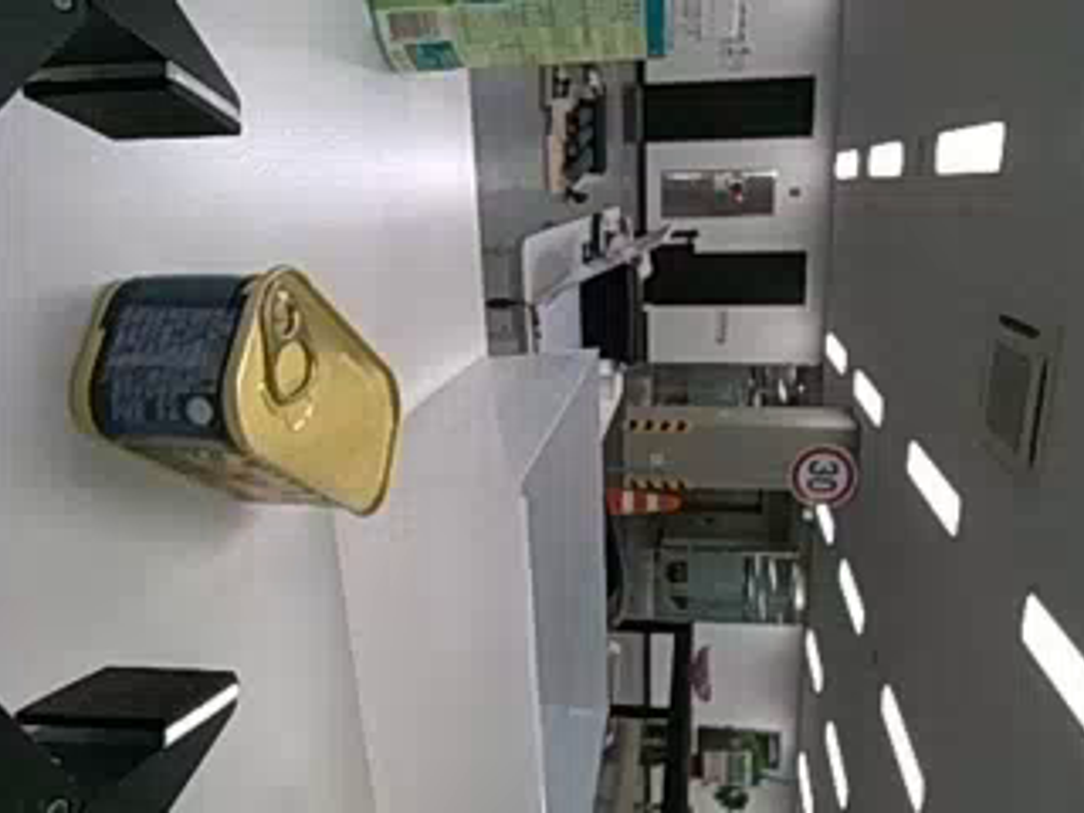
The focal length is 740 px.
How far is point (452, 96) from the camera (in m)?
0.48
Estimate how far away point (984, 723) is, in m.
4.30
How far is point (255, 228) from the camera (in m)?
0.27
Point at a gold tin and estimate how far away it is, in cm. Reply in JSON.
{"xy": [238, 391], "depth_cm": 18.5}
